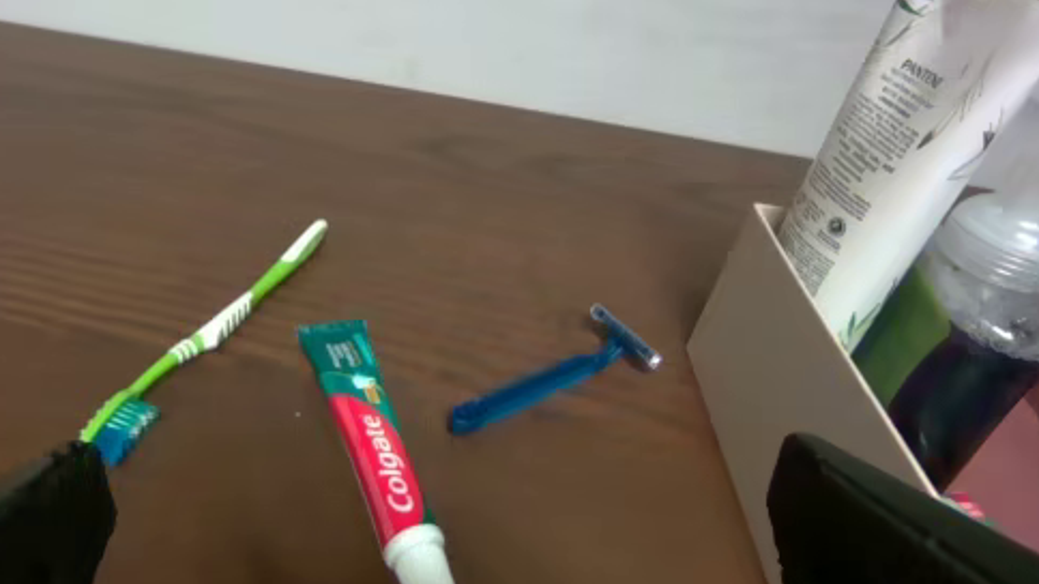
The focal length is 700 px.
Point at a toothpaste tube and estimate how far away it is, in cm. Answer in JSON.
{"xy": [335, 342], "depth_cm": 32.3}
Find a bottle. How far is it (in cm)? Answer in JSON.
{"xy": [960, 346], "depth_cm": 26.2}
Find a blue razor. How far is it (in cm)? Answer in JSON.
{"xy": [511, 398], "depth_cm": 31.6}
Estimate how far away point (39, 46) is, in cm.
57.9
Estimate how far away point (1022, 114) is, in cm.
26.9
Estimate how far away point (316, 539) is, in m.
0.254
